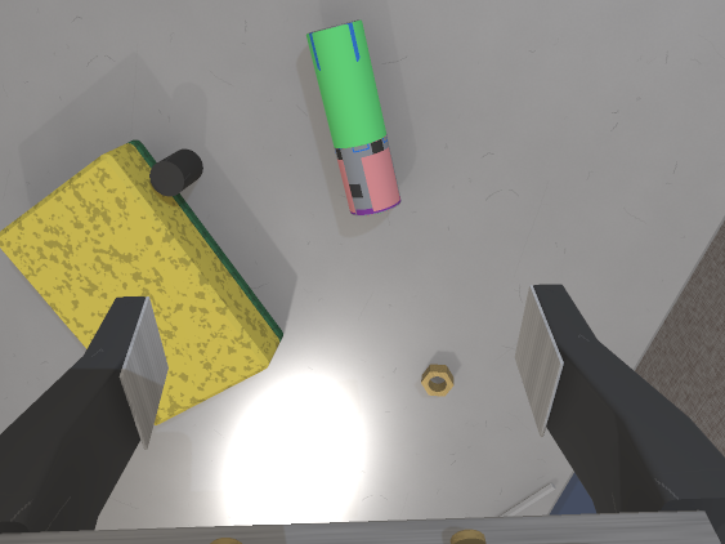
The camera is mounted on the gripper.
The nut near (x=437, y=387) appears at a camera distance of 29.7 centimetres.
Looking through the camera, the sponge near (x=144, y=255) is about 26.1 centimetres away.
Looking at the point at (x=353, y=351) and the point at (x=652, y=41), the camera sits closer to the point at (x=652, y=41).
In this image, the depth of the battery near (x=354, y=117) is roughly 23.4 centimetres.
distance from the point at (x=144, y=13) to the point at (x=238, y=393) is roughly 17.8 centimetres
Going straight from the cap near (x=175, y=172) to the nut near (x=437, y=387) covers 15.0 centimetres.
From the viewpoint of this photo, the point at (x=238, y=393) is 31.8 centimetres away.
